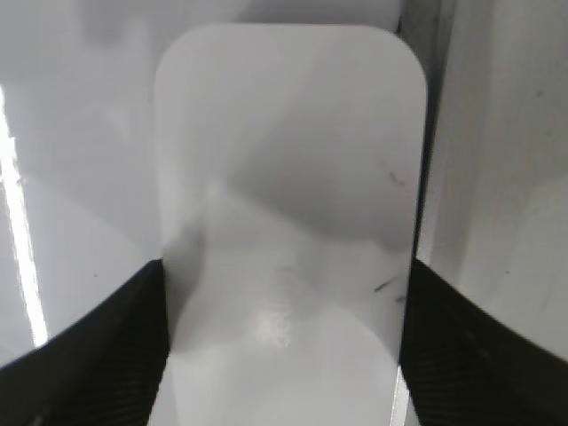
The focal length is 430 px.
The surface at <281, 136> has a depth from the camera of 3.9in.
Between the surface at <130, 272> and the surface at <283, 35>, the greater distance from the camera belongs to the surface at <130, 272>.
As far as I can tell, the surface at <85, 58> is 4.6in from the camera.
As far as I can tell, the surface at <27, 198> is 5.2in from the camera.
Measured in 3D, the distance from the surface at <281, 136> to the surface at <238, 335> is 2.0in.
The estimated depth of the surface at <67, 26> from the camera is 4.5in.
From the viewpoint of this photo, the surface at <238, 335> is 4.4in away.
